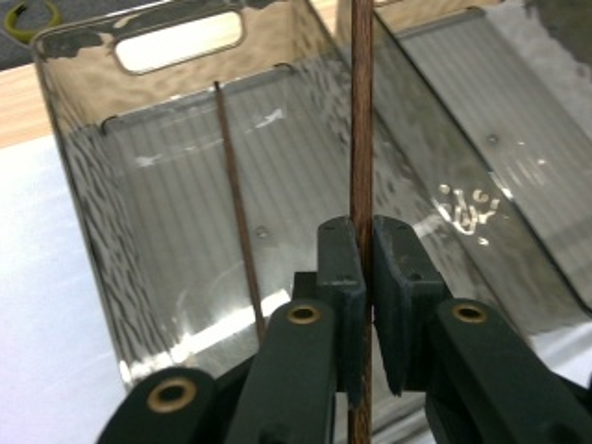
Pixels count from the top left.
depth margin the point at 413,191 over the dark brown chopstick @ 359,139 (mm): 178
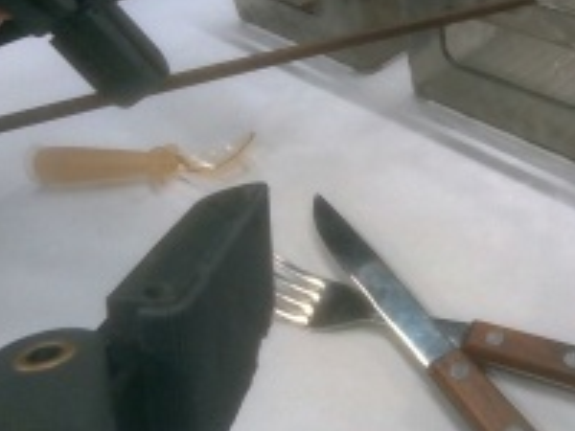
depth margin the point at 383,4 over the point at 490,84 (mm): 66
